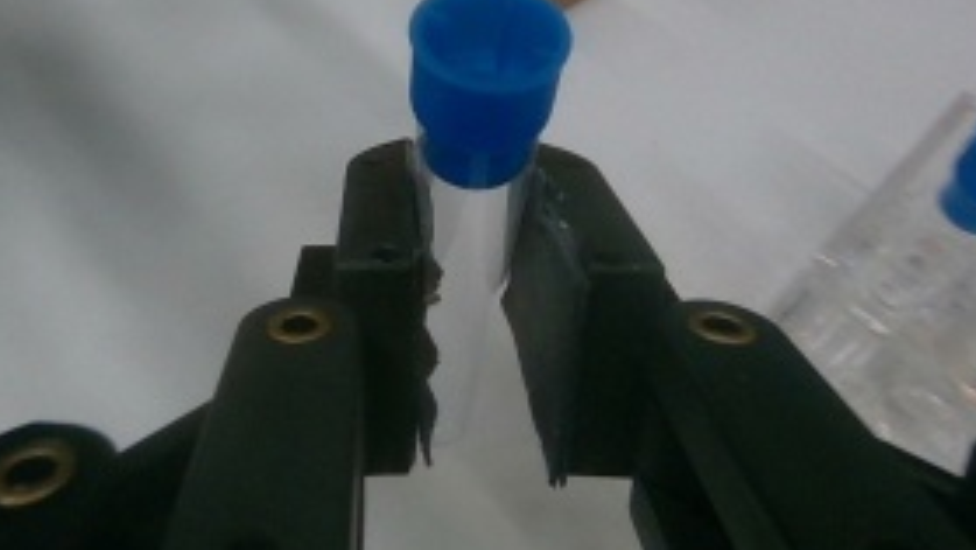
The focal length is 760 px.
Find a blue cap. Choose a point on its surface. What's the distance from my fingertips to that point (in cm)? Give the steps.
Where the fingertips would meet: at (450, 211), depth ≈ 11.2 cm
Blue cap: at (491, 75), depth ≈ 6.4 cm
Forward = object depth - fingertip depth = 6.4 - 11.2 = -4.8 cm
Right of the fingertips ≈ 0.0 cm
Down from the fingertips ≈ -1.4 cm
Straight-line distance = sqrt(forward^2 + right^2 + down^2) = sqrt((-4.8)^2 + 0.0^2 + (-1.4)^2) = 5.0 cm
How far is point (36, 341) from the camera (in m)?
0.231
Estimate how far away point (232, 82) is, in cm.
29.9
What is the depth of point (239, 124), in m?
0.285
